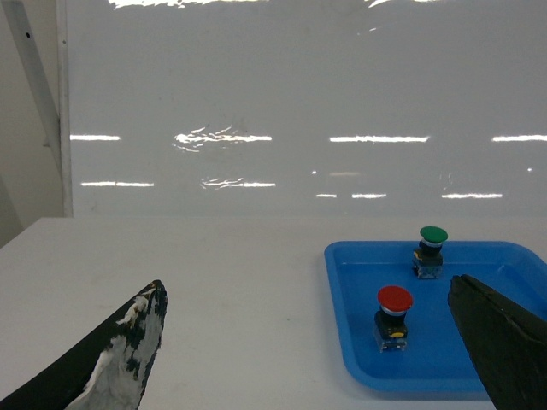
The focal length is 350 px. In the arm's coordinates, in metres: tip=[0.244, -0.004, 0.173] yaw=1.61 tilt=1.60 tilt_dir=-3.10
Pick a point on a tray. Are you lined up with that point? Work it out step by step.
Tray: at (359, 342)
Going straight down, the gripper lands: below the image
Gap right in the image ≈ 0.093 m
Gap up in the image ≈ 0.206 m
Image right, in the arm's axes = (cos(yaw), sin(yaw)) = (cos(1.61), sin(1.61)) = (-0.039, 0.999)
Image up, in the arm's axes = (-sin(yaw), cos(yaw)) = (-0.999, -0.039)
Move = gap right * image right + gap up * image up = 0.093 * (-0.039, 0.999) + 0.206 * (-0.999, -0.039) = (-0.209, 0.085) m
Target = tip + move = (0.244, -0.004) + (-0.209, 0.085) = (0.035, 0.081) m
Length of the move = sqrt((-0.209)^2 + 0.085^2) = 0.226 m
Lined up (within 0.02 m)? 0.226 >= 0.02, so no
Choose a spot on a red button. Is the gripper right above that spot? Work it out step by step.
Red button: at (393, 317)
Going straight down, the gripper lands: below the image
Gap right in the image ≈ 0.121 m
Gap up in the image ≈ 0.191 m
Image right, in the arm's axes = (cos(yaw), sin(yaw)) = (cos(1.61), sin(1.61)) = (-0.039, 0.999)
Image up, in the arm's axes = (-sin(yaw), cos(yaw)) = (-0.999, -0.039)
Move = gap right * image right + gap up * image up = 0.121 * (-0.039, 0.999) + 0.191 * (-0.999, -0.039) = (-0.196, 0.113) m
Target = tip + move = (0.244, -0.004) + (-0.196, 0.113) = (0.048, 0.109) m
Length of the move = sqrt((-0.196)^2 + 0.113^2) = 0.226 m
Lined up (within 0.02 m)? 0.226 >= 0.02, so no
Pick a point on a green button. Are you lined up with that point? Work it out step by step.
Green button: at (433, 249)
Going straight down, the gripper lands: below the image
Gap right in the image ≈ 0.218 m
Gap up in the image ≈ 0.323 m
Image right, in the arm's axes = (cos(yaw), sin(yaw)) = (cos(1.61), sin(1.61)) = (-0.039, 0.999)
Image up, in the arm's axes = (-sin(yaw), cos(yaw)) = (-0.999, -0.039)
Move = gap right * image right + gap up * image up = 0.218 * (-0.039, 0.999) + 0.323 * (-0.999, -0.039) = (-0.331, 0.205) m
Target = tip + move = (0.244, -0.004) + (-0.331, 0.205) = (-0.087, 0.201) m
Length of the move = sqrt((-0.331)^2 + 0.205^2) = 0.389 m
Lined up (within 0.02 m)? 0.389 >= 0.02, so no
